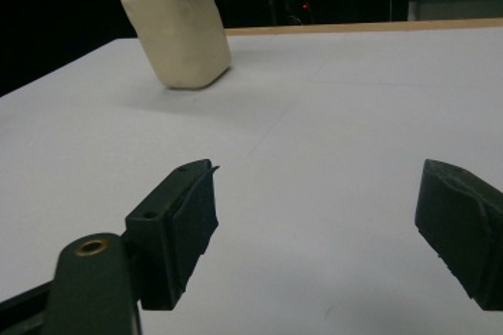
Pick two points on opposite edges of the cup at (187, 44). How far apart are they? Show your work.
Real span ≈ 10.0 cm
Endpoints: (140, 44), (227, 44)
Span in the image = 227 - 140 = 87 px
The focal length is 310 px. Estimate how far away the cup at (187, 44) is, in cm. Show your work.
Depth = focal length · real span / span in the image = 310 · 10.0 / 87 = 35.6 cm
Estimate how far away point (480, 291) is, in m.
0.074
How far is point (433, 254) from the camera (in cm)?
16.5
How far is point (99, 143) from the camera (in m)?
0.325
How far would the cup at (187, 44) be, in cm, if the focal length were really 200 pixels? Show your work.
Depth = focal length · real span / span in the image = 200 · 10.0 / 87 = 23.0 cm
